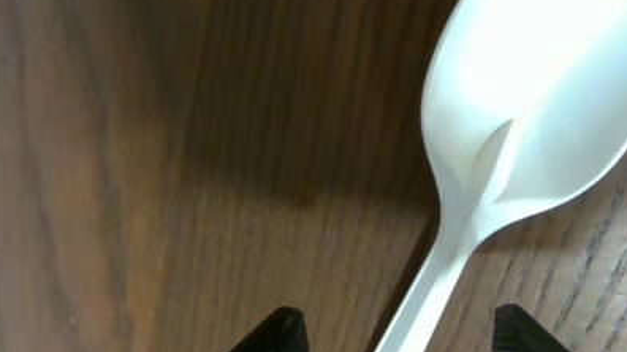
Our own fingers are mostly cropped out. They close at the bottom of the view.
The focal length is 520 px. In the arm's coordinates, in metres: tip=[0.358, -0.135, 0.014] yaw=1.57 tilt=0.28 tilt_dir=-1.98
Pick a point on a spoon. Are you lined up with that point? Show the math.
Spoon: pixel (556, 53)
Spot straight below the gripper: (419, 277)
Offset right in the image ~ 0.025 m
Offset up in the image ~ 0.053 m
Image right, in the arm's axes = (cos(yaw), sin(yaw)) = (cos(1.57), sin(1.57)) = (0.001, 1.000)
Image up, in the arm's axes = (-sin(yaw), cos(yaw)) = (-1.000, 0.001)
Move = offset right * image right + offset up * image up = 0.025 * (0.001, 1.000) + 0.053 * (-1.000, 0.001) = (-0.053, 0.025) m
New position = tip + move = (0.358, -0.135) + (-0.053, 0.025) = (0.305, -0.110) m
Distance to move = sqrt((-0.053)**2 + 0.025**2) = 0.059 m
Lined up (within 0.02 m)? 0.059 >= 0.02, so no
